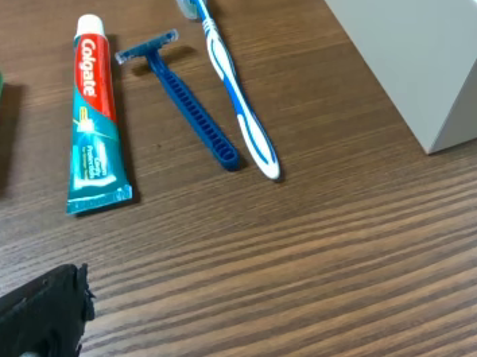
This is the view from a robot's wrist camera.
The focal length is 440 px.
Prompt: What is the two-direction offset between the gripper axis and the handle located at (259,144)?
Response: Left by 2.3cm; down by 4.5cm.

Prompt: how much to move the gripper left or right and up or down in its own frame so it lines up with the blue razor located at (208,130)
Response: Left by 5.4cm; down by 4.1cm.

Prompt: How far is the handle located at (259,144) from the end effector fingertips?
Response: 16.0cm.

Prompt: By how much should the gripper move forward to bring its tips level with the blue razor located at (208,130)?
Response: 16.2cm.

